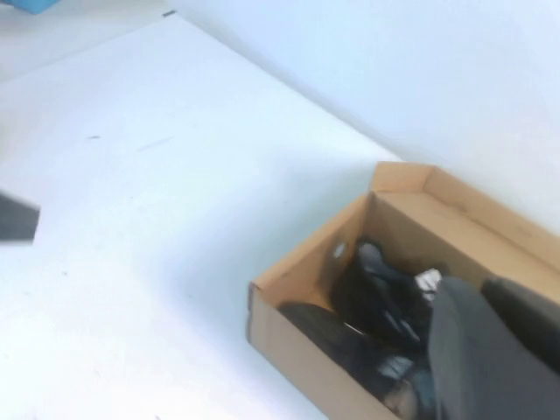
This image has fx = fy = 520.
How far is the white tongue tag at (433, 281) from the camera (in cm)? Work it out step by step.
Physical size ~ 2.8 cm
Endpoints: (421, 289), (441, 276)
Size in pixels = sqrt((441 - 421)**2 + (289 - 276)**2) = 24 px
Depth = focal length * physical size / size in pixels = 520 * 2.8 / 24 = 60.7 cm
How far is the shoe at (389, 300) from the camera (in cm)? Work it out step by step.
Physical size ~ 8.4 cm
Endpoints: (370, 333), (405, 274)
Size in pixels = sqrt((405 - 370)**2 + (333 - 274)**2) = 69 px
Depth = focal length * physical size / size in pixels = 520 * 8.4 / 69 = 63.3 cm
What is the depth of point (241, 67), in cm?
105.4
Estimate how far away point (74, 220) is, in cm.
76.6
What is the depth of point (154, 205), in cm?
79.6
